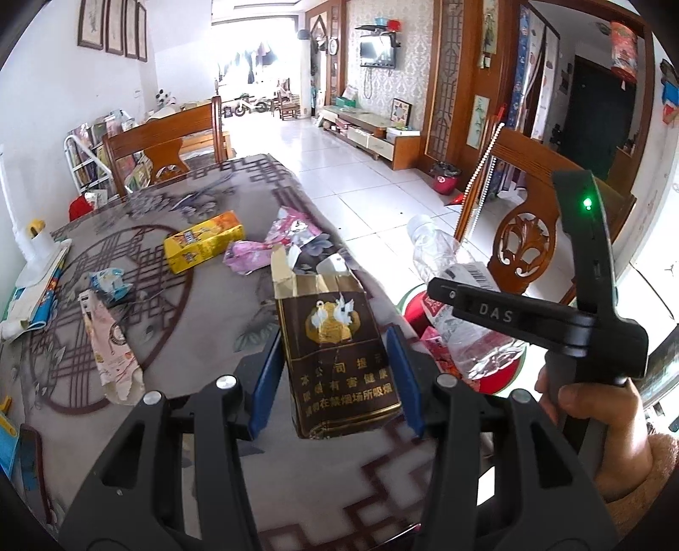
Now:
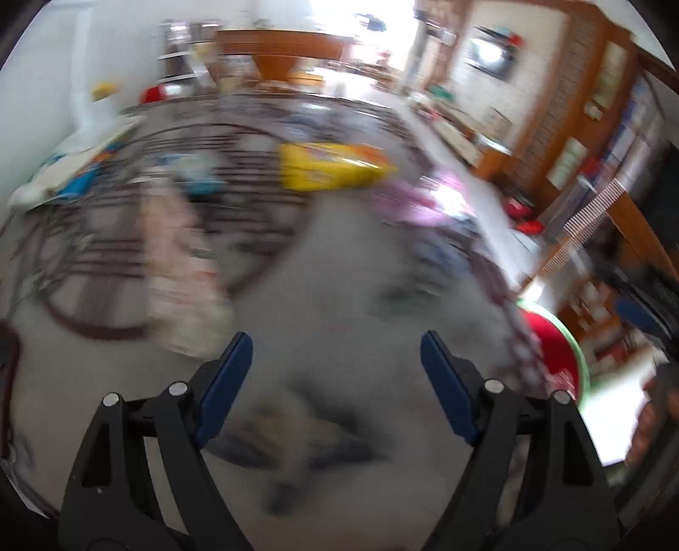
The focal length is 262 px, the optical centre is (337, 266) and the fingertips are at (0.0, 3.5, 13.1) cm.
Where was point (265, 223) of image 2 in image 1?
[164, 305]
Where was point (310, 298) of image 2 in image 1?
[194, 350]
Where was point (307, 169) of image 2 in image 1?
[182, 254]
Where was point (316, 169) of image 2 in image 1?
[188, 252]
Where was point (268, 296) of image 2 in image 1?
[169, 357]
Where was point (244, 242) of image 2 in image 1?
[152, 324]
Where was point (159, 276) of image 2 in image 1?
[102, 363]
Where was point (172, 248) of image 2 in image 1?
[110, 342]
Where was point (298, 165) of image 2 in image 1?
[175, 254]
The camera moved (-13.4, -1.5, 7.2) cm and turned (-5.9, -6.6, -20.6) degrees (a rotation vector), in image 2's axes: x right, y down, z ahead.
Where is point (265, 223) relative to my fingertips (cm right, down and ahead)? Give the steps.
In image 1: (164, 305)
Lens distortion: too large to triangulate
Estimated depth ≈ 26.1 cm
Right of the camera ≈ -7.5 cm
Down from the camera ≈ -4.4 cm
Offset = (right, down, depth) - fingertips = (-7.5, -4.4, 26.1) - (0.0, 3.5, 13.1) = (-7.5, -7.9, 13.0) cm
Would closing now pinch that exact spot? no
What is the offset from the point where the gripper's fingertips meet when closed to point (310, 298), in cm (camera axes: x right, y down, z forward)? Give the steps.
In image 1: (194, 350)
Lens distortion: too large to triangulate
Estimated depth ≈ 21.5 cm
Right of the camera = (x - centre x) × depth / focal length = (310 - 337) × 21.5 / 262 = -2.2 cm
Down from the camera = (y - centre y) × depth / focal length = (298 - 266) × 21.5 / 262 = 2.6 cm
Offset = (right, down, depth) - fingertips = (-2.2, 2.6, 21.5) - (0.0, 3.5, 13.1) = (-2.2, -0.9, 8.4) cm
Would closing now pinch that exact spot? no
